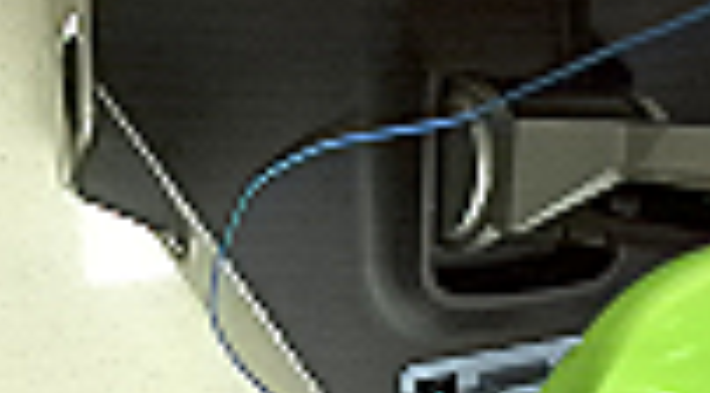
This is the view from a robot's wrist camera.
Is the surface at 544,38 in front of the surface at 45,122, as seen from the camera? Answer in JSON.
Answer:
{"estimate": true}
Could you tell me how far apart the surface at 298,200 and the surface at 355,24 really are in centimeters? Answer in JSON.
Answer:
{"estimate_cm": 13.6}
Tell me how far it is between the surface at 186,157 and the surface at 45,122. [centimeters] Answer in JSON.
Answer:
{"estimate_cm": 34.2}
